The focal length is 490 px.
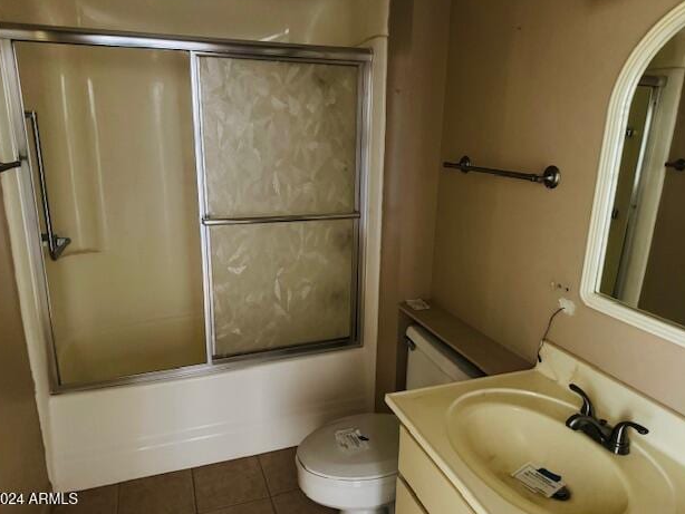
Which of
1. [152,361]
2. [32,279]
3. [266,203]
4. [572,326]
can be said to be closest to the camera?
[572,326]

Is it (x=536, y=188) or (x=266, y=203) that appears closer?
(x=536, y=188)

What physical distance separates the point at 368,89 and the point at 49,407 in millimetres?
1928

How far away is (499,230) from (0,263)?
1.77m

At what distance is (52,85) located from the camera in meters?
2.37

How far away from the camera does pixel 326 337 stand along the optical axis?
253cm

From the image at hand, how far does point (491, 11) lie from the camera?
5.95 feet

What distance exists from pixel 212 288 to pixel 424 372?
102 cm

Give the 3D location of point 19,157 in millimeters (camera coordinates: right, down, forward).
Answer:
(-1181, -363, 1780)

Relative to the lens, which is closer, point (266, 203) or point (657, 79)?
point (657, 79)

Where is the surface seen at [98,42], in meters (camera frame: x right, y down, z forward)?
(-0.88, -0.77, 1.76)

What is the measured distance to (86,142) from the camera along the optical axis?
250 cm

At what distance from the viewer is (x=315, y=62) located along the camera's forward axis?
2.10 metres

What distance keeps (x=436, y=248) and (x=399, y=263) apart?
0.19 metres

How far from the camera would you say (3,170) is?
1.60 meters

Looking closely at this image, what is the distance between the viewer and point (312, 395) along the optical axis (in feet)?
8.15

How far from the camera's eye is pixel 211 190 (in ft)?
6.98

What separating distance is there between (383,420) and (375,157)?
3.79ft

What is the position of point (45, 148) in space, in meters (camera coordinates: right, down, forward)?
(-1.48, -0.54, 2.43)

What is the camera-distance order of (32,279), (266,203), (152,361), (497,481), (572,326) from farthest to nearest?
(152,361)
(266,203)
(32,279)
(572,326)
(497,481)

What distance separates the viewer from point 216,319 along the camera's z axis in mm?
2286

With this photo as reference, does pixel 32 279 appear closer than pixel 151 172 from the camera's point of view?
Yes

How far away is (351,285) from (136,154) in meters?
1.35
